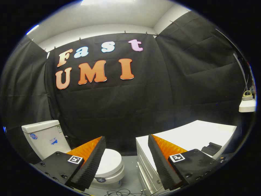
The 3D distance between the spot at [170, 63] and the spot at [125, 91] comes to 82.8 cm.
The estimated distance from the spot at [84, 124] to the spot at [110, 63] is 99.1 cm.
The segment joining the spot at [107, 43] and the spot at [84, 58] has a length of 43.1 cm.
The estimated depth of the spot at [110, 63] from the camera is 104.0 cm.
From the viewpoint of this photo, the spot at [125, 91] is 104.5 cm away.
